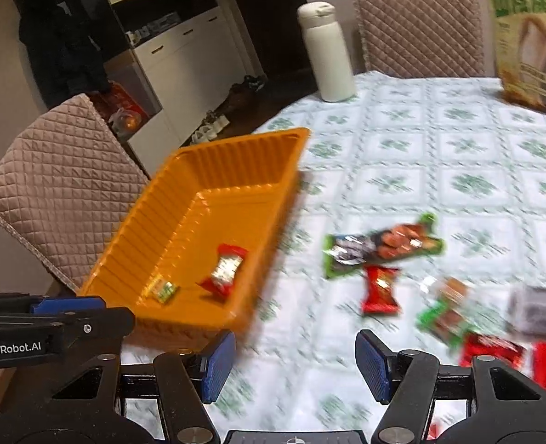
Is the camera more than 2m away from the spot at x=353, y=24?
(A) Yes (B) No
(B)
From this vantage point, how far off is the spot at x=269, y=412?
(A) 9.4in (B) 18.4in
(A)
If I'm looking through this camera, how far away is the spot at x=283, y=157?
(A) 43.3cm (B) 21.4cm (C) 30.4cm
(A)
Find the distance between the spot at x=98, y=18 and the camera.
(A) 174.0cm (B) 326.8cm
(A)
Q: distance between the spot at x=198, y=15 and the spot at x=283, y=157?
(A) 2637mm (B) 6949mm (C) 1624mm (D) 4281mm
(A)
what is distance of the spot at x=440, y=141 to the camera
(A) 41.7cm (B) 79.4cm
(A)
